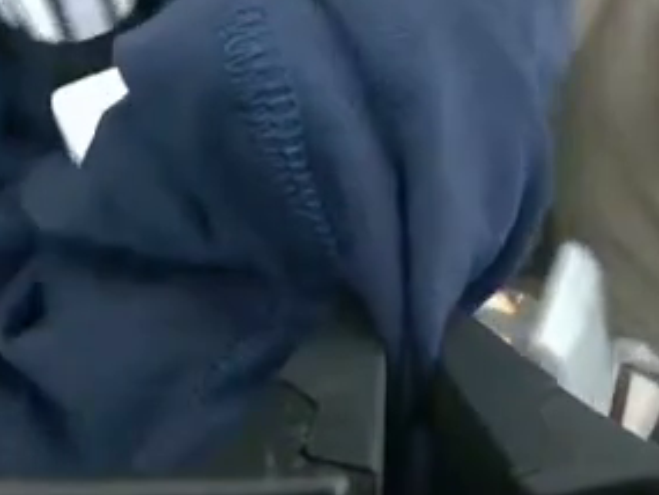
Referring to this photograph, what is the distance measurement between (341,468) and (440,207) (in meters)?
0.043

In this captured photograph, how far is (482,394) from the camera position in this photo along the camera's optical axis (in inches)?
2.90

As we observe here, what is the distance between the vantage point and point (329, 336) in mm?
88

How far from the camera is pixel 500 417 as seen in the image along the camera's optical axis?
6.9 cm

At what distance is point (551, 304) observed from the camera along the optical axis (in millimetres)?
543

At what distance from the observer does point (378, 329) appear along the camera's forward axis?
0.089m

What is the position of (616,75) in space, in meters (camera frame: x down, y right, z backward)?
(-0.135, 0.223, -0.575)

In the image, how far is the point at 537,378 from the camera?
7.7 cm

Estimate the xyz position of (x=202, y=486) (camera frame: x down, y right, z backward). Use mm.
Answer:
(11, -6, -36)

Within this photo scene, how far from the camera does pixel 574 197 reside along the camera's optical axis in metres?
0.590

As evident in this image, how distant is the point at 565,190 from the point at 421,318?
1.759 ft

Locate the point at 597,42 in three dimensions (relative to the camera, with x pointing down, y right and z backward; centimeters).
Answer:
(-16.5, 21.5, -59.0)

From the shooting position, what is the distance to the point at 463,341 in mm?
86

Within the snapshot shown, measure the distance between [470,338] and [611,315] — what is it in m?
0.568

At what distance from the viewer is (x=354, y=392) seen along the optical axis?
2.88 inches
